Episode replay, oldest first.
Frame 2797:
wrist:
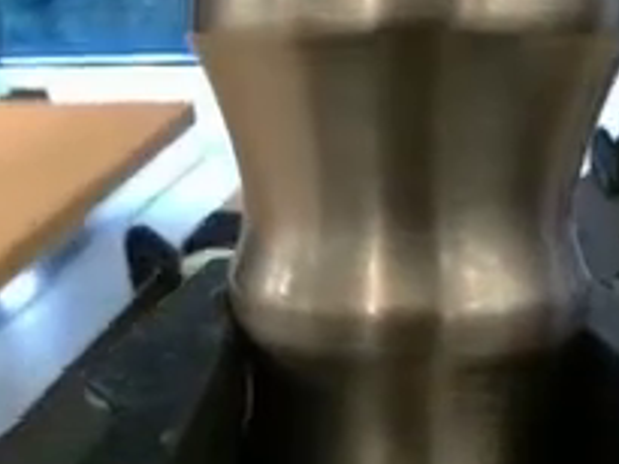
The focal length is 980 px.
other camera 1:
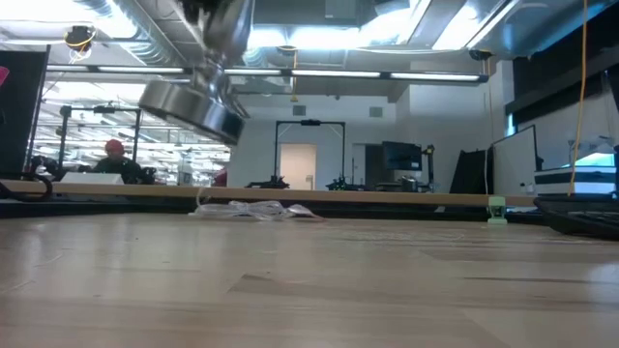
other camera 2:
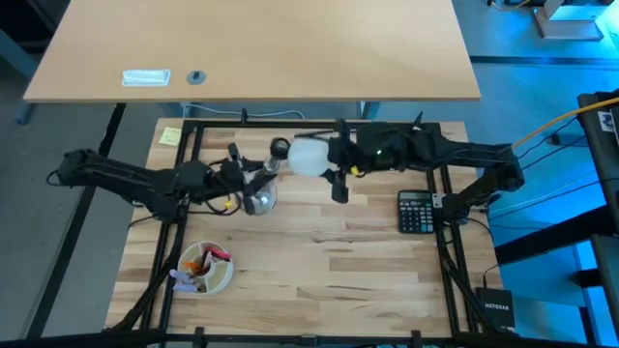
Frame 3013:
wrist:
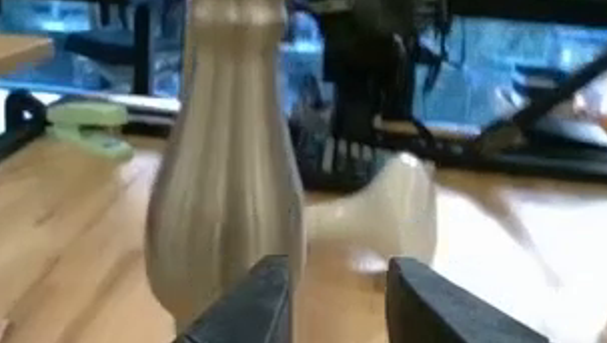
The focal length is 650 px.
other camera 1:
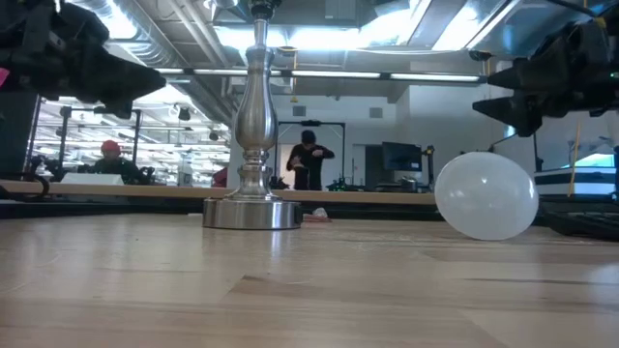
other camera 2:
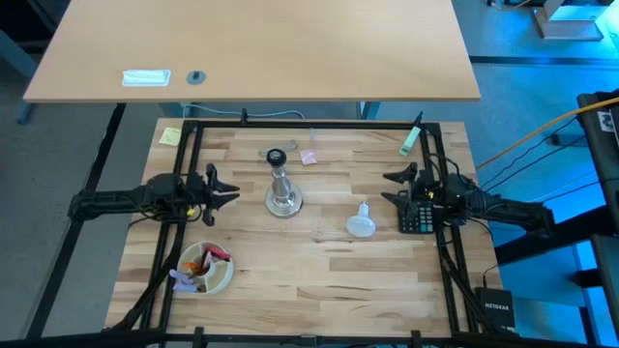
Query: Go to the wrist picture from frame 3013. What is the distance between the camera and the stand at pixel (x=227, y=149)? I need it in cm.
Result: 20.9 cm
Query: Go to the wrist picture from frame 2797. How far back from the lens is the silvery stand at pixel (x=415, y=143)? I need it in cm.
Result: 7.7 cm
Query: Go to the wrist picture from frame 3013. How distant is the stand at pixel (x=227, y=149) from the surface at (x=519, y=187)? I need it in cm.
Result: 63.5 cm
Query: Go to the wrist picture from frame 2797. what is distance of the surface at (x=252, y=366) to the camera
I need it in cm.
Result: 8.6 cm
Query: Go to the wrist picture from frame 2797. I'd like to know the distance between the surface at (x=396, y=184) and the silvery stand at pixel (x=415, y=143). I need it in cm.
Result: 0.4 cm
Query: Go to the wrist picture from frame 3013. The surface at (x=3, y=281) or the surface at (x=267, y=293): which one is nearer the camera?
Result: the surface at (x=267, y=293)
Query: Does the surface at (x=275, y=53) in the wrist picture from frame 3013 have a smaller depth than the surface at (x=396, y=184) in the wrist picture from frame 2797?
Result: no
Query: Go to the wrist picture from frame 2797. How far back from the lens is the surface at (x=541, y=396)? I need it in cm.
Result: 8.3 cm
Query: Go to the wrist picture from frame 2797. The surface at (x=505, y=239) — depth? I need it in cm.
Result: 8.1 cm
